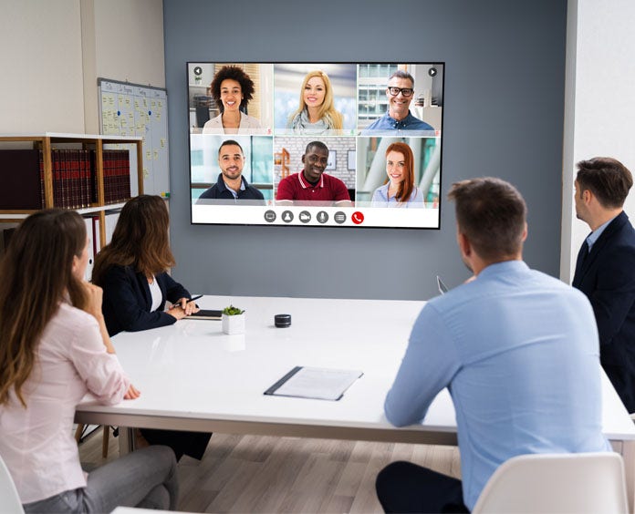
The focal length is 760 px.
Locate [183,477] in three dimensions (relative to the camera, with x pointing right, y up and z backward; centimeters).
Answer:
(-63, -104, -358)

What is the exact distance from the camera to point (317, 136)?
573 cm

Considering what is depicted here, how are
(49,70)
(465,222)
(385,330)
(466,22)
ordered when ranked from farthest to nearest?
(466,22)
(49,70)
(385,330)
(465,222)

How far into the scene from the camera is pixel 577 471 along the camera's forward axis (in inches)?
68.7

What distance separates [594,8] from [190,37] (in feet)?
9.83

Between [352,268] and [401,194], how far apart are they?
28.1 inches

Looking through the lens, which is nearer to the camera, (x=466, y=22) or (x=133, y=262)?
(x=133, y=262)

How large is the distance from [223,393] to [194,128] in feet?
12.5

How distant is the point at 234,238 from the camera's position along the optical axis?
6066 mm

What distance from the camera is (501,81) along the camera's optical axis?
561 cm

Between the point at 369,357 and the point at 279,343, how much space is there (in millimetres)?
403

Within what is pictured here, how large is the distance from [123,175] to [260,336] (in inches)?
77.0

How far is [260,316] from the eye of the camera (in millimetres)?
3539

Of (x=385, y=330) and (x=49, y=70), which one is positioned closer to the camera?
(x=385, y=330)

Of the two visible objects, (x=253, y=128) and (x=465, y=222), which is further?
(x=253, y=128)

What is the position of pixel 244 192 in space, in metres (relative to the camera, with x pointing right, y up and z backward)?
(-0.57, 0.50, -5.89)

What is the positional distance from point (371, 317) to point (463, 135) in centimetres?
261

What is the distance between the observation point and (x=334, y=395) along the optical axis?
2359 millimetres

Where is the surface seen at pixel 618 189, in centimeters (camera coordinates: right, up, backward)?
(127, 29, -320)

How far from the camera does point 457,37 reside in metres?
5.61

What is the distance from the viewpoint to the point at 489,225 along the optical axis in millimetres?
1942

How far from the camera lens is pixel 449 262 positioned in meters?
5.82

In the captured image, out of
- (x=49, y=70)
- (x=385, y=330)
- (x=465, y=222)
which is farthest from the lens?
(x=49, y=70)
